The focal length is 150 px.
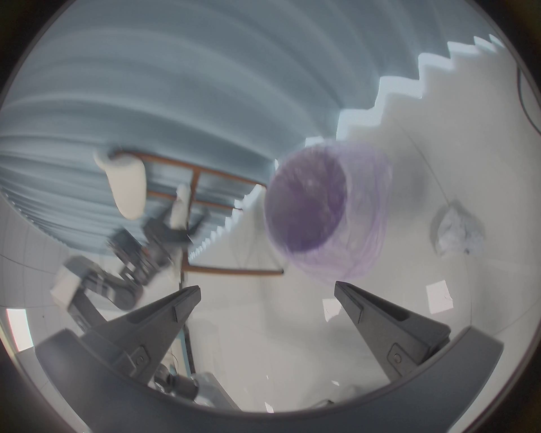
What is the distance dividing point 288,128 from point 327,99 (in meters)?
0.18

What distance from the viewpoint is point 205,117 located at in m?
0.36

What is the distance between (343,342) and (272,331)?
1.216 feet

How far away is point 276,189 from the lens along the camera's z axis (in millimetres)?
379

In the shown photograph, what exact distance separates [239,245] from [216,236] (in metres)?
0.46

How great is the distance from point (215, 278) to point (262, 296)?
74.1cm

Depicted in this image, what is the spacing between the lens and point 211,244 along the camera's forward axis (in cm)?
142.9

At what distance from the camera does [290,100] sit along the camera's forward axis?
1.078 ft

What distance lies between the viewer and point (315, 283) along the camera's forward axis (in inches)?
19.13

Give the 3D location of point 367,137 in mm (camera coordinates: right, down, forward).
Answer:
(330, -270, 400)

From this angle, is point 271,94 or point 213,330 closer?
point 271,94

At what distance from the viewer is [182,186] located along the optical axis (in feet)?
1.58

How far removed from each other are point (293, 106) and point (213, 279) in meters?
1.46

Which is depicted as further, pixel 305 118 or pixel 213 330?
pixel 213 330

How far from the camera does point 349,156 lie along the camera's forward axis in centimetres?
22.6

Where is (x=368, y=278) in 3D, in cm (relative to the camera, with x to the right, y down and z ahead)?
(27.5, 17.3, 34.6)

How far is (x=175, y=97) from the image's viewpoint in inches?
11.38

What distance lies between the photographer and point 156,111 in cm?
28.3

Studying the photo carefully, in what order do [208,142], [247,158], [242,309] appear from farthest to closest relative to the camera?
1. [242,309]
2. [247,158]
3. [208,142]

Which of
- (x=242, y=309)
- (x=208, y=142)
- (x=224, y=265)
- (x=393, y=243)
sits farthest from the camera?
(x=224, y=265)

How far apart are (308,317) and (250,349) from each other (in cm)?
53.8

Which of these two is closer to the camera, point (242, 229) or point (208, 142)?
point (208, 142)

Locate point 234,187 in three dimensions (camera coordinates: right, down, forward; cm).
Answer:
(-20.7, -16.9, 81.6)
